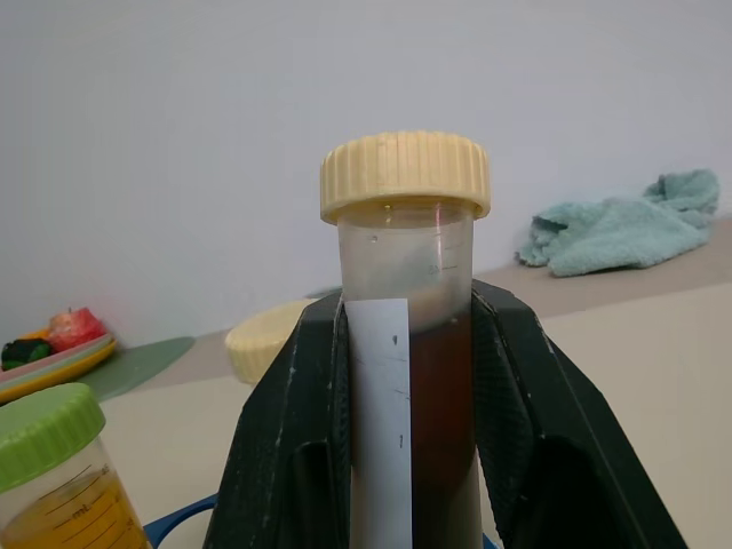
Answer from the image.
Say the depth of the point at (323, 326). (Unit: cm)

7.6

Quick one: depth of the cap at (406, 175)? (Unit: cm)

7.5

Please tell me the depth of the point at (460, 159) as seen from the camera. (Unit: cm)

7.8

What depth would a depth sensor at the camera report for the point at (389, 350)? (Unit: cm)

7.8

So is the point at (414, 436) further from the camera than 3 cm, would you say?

Yes.

